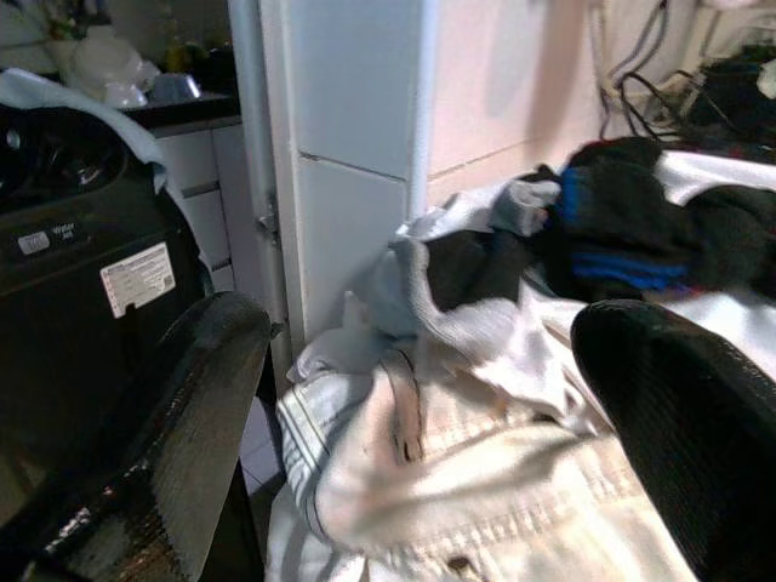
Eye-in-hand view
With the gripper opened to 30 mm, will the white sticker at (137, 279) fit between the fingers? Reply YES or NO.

NO

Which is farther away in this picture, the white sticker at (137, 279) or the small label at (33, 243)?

white sticker

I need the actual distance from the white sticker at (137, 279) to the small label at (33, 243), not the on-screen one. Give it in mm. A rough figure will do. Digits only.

88

